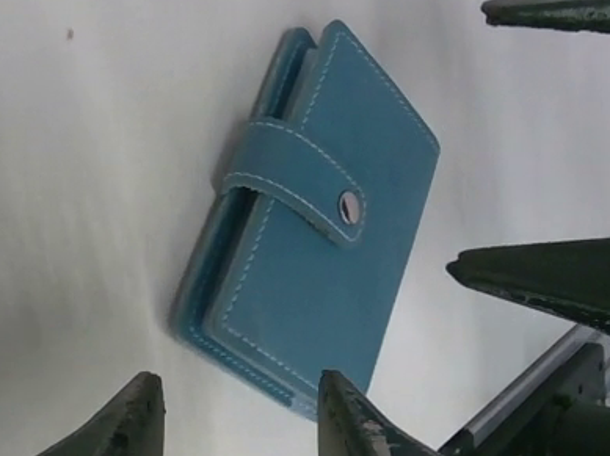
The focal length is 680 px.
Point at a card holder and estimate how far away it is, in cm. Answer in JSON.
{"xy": [298, 262], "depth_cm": 18.7}
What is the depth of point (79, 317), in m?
0.159
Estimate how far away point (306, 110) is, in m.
0.190
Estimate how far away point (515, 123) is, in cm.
33.8
